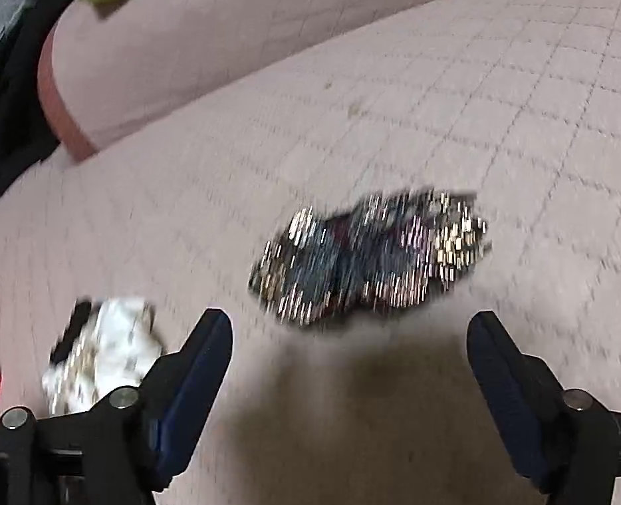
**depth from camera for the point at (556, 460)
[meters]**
0.060 meters

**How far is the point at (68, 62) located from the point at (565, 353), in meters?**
0.618 meters

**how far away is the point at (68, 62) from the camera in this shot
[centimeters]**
45.3 centimeters

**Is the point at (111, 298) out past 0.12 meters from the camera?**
Yes

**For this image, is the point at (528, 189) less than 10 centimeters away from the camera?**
No

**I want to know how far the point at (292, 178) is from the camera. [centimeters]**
25.0 centimeters

